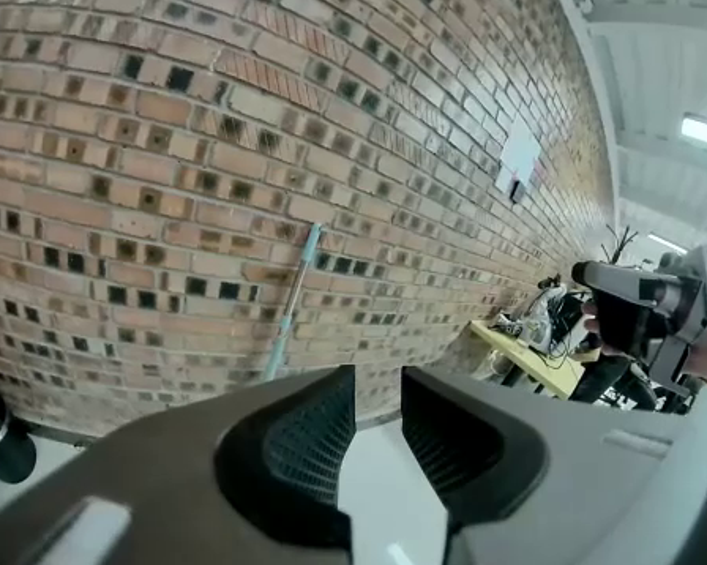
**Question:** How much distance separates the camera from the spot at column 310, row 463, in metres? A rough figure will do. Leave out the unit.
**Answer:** 0.08

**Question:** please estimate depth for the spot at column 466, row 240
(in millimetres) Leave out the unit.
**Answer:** 869

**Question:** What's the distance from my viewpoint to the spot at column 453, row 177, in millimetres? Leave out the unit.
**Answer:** 688

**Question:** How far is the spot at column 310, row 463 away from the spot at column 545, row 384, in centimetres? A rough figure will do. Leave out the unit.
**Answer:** 120

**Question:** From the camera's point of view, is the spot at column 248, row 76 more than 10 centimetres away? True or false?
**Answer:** True

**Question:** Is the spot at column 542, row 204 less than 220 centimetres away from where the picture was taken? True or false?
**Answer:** True

